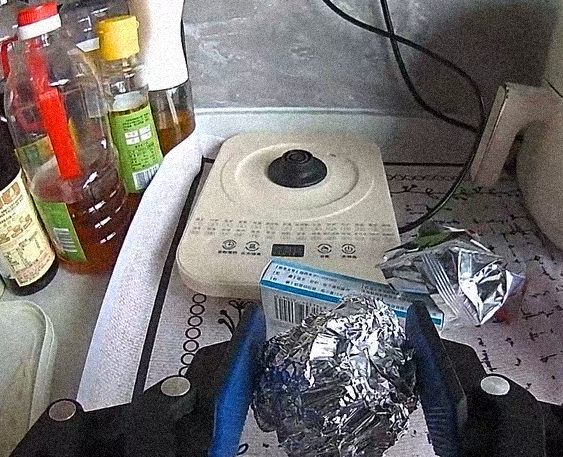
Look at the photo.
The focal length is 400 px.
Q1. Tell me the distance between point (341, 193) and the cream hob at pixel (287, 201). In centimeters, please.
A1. 4.9 cm

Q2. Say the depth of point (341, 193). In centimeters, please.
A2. 34.7 cm

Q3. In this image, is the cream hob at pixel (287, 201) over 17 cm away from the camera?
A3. yes

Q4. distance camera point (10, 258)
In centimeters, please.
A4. 26.5 cm

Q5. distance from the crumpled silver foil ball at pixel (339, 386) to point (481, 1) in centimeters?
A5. 42.9 cm

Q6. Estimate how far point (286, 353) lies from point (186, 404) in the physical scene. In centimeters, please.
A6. 2.8 cm

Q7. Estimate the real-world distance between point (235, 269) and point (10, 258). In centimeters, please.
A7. 19.0 cm

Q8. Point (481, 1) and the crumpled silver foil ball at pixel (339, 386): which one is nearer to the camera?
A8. the crumpled silver foil ball at pixel (339, 386)

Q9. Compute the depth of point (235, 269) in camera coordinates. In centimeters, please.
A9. 27.8 cm

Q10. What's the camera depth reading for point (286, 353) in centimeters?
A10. 9.3 cm

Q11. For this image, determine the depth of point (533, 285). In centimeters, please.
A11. 28.3 cm

